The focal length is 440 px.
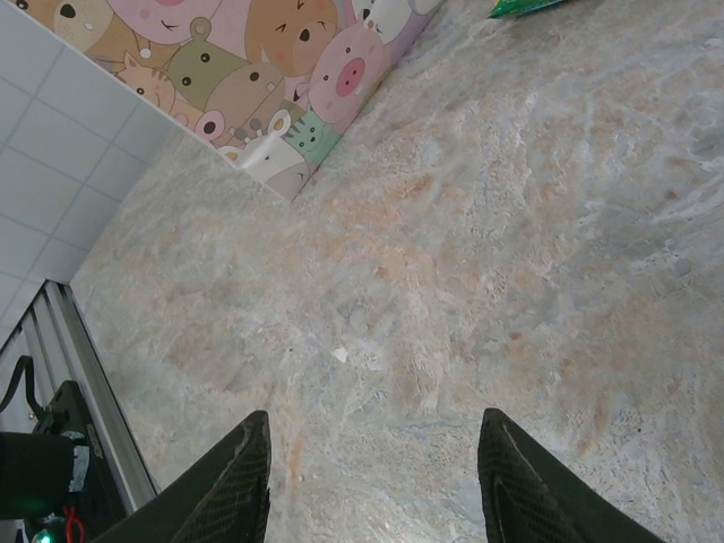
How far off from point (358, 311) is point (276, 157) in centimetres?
13.0

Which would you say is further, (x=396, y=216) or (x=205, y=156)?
(x=205, y=156)

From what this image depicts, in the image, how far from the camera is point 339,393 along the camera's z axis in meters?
0.259

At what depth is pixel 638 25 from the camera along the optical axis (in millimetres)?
237

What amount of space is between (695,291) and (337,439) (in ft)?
0.613

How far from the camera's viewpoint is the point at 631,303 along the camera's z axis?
0.190 metres

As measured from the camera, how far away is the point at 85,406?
412 mm

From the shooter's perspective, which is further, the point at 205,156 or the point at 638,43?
the point at 205,156

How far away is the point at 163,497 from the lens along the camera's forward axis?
0.060m

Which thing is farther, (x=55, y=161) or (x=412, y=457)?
(x=55, y=161)

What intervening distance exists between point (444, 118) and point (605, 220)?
0.130 metres

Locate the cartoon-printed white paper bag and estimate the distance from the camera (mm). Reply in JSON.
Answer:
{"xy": [284, 68], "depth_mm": 285}

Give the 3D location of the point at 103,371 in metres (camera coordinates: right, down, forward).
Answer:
(-0.253, 0.096, 0.422)

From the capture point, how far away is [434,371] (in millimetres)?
231

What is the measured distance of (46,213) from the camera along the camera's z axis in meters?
0.556

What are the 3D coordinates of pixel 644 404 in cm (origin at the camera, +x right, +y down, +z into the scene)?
(11.1, 5.3, 17.5)

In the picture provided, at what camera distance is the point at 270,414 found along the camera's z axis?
0.929 feet

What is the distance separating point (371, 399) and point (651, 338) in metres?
0.138
